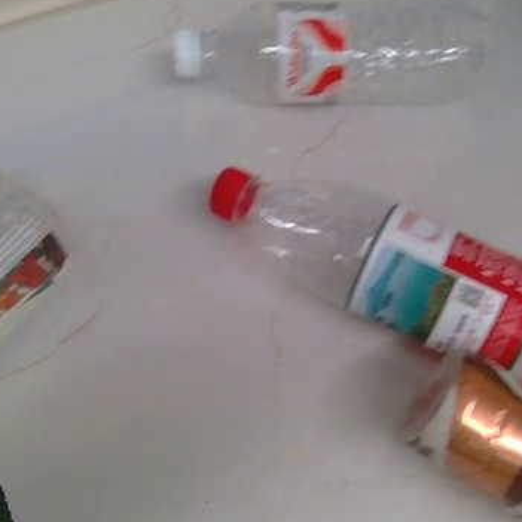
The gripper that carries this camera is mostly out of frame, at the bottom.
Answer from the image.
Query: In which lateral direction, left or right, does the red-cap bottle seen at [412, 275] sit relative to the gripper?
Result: right
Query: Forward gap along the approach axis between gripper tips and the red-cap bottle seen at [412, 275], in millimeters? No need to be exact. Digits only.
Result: 206
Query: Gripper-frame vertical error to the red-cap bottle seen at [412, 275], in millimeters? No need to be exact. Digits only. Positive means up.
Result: -47
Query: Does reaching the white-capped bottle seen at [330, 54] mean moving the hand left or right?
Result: right
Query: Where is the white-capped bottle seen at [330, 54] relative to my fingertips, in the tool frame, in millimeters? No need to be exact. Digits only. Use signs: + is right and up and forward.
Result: 26, 50, 355
